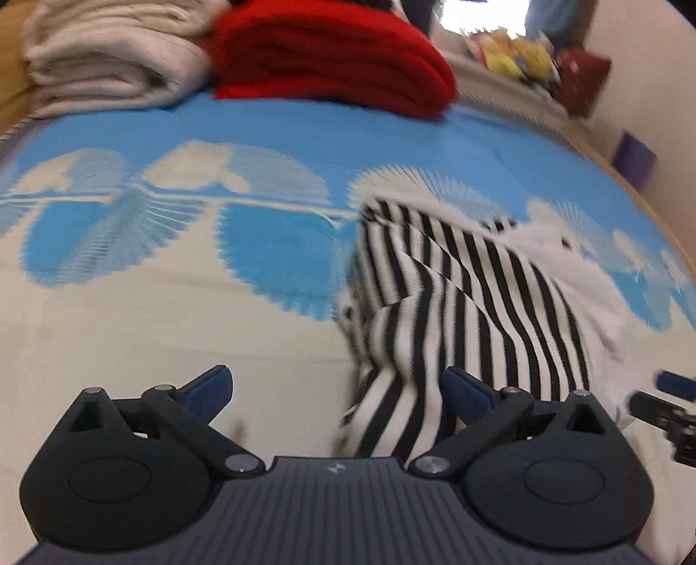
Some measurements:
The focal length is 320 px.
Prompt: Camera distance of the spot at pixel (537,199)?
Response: 54.4 cm

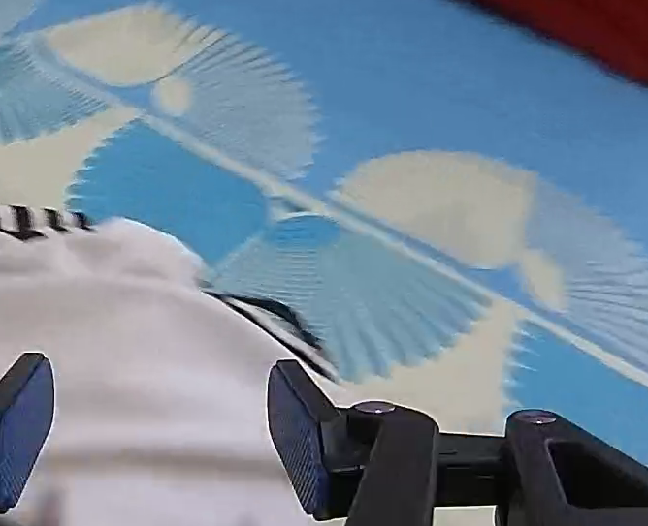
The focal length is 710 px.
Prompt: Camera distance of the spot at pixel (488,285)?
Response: 46.7 cm

